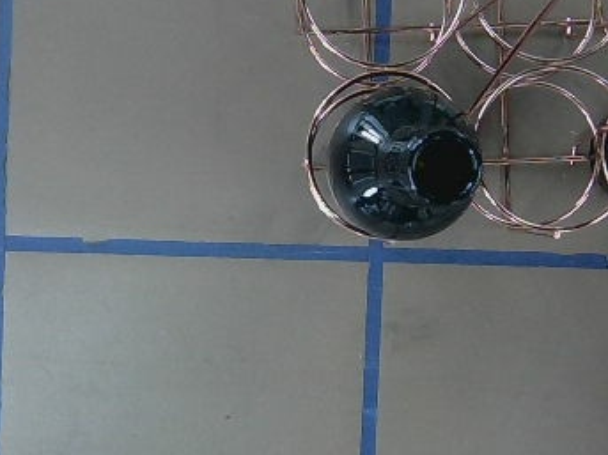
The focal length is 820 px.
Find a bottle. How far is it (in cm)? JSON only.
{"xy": [406, 163], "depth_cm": 28.4}
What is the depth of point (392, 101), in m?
0.378
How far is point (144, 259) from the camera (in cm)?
53.0
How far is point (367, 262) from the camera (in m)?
0.534
